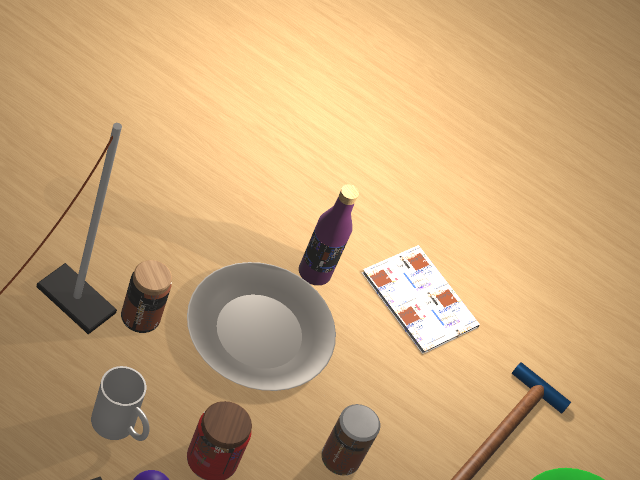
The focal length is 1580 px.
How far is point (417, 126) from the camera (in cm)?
303.6
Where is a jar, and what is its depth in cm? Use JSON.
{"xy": [146, 296], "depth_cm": 251.5}
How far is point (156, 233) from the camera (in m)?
2.728
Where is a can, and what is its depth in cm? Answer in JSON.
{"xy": [350, 439], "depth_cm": 244.8}
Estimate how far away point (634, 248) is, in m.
2.992
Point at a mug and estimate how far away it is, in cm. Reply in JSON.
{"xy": [118, 415], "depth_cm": 241.1}
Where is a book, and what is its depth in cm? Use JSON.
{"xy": [420, 299], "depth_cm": 277.5}
